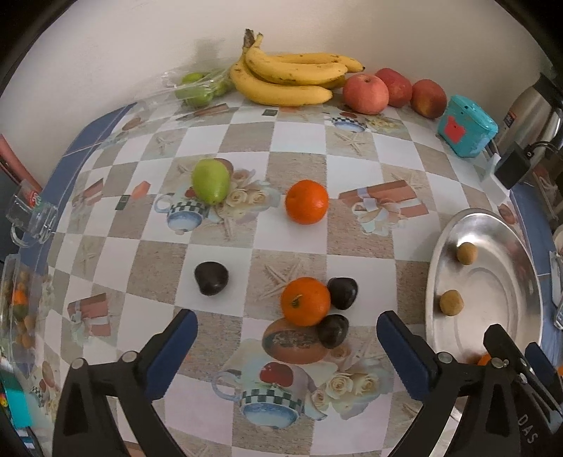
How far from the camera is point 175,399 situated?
0.454 ft

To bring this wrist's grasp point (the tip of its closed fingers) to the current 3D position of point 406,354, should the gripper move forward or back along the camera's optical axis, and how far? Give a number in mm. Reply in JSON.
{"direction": "back", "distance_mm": 58}

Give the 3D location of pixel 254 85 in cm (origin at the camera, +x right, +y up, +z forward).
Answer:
(-4.7, 24.9, 26.0)

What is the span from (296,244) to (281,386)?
123 mm

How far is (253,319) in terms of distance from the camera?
0.557 feet

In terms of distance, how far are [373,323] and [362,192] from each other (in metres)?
0.133

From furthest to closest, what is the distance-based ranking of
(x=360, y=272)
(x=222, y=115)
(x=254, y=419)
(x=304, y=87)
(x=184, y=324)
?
(x=222, y=115) > (x=304, y=87) > (x=360, y=272) > (x=254, y=419) > (x=184, y=324)

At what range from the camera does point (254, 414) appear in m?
0.135

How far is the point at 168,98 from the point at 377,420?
52.1cm

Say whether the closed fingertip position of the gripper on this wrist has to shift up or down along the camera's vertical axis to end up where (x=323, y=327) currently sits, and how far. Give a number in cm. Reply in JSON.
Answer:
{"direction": "down", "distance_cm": 2.3}

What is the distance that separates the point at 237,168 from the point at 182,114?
0.199m

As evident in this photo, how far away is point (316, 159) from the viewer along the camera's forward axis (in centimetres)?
23.2

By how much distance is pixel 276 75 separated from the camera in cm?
24.2

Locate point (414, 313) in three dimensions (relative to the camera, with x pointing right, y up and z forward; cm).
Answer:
(11.7, -6.0, 16.5)

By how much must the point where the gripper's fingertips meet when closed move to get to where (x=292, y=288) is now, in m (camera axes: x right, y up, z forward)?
(0.006, 0.006, 0.022)

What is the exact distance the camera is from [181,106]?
0.312m

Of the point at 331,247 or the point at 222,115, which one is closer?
the point at 331,247

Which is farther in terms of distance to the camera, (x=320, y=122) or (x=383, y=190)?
(x=320, y=122)

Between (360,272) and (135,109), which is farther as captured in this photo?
(135,109)

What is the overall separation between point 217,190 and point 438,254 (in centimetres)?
20.8

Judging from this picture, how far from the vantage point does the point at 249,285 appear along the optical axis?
18.1cm

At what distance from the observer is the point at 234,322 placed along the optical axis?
0.554ft

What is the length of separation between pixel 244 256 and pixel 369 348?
13.6cm

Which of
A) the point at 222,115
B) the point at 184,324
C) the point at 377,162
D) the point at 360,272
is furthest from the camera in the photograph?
the point at 222,115

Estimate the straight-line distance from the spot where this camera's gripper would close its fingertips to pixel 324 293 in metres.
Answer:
0.033

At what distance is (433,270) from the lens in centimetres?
14.7

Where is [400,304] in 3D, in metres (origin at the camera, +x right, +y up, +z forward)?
(0.103, -0.051, 0.169)
